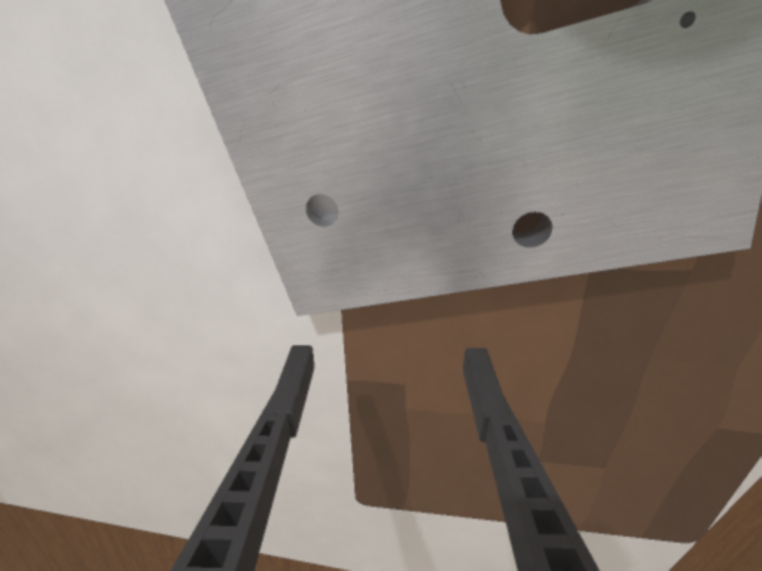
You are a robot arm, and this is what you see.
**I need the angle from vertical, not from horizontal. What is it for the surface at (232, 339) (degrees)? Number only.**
90

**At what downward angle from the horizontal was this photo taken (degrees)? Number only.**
60

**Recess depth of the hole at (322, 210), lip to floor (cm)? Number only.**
1

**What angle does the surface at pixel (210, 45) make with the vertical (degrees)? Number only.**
90

